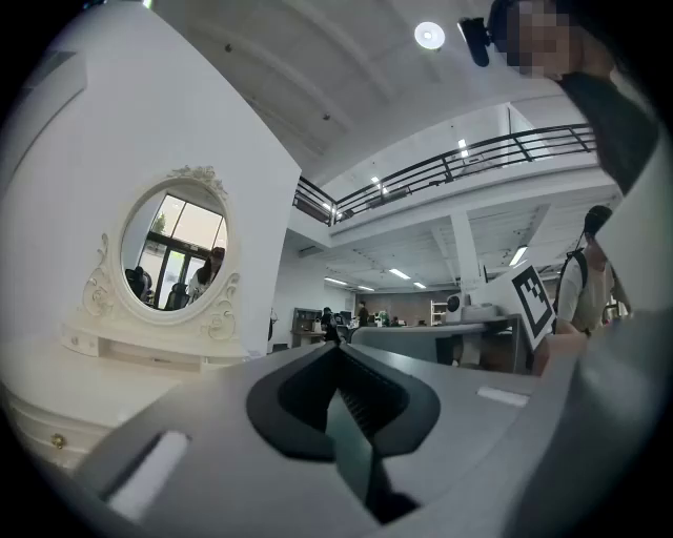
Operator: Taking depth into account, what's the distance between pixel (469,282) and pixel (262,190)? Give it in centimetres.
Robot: 225 cm
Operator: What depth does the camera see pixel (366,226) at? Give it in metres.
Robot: 3.07 m
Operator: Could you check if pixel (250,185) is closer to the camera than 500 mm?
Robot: no
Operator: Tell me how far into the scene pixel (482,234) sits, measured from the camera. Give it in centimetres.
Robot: 304 cm
